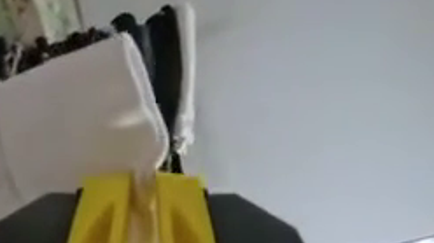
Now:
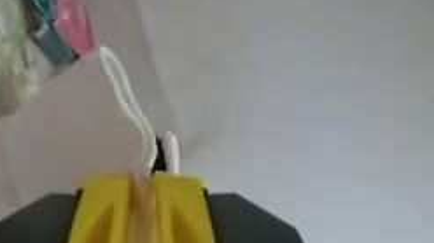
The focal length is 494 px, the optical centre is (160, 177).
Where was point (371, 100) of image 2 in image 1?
[397, 4]
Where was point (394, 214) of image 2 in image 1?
[409, 127]
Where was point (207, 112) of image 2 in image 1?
out of view
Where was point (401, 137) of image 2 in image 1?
[424, 46]
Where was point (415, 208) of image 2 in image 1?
[431, 124]
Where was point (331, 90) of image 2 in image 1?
out of view
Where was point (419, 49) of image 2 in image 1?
out of view
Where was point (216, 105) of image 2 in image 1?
out of view
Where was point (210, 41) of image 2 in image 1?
out of view
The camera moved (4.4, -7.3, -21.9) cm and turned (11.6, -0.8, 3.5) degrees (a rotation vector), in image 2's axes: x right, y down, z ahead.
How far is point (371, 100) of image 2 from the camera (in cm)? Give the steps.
Same point in image 1: (397, 4)
Lens distortion: too large to triangulate
Depth ≈ 326.0 cm
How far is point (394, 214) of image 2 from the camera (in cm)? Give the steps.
Same point in image 1: (409, 127)
Lens distortion: too large to triangulate
Depth ≈ 319.6 cm
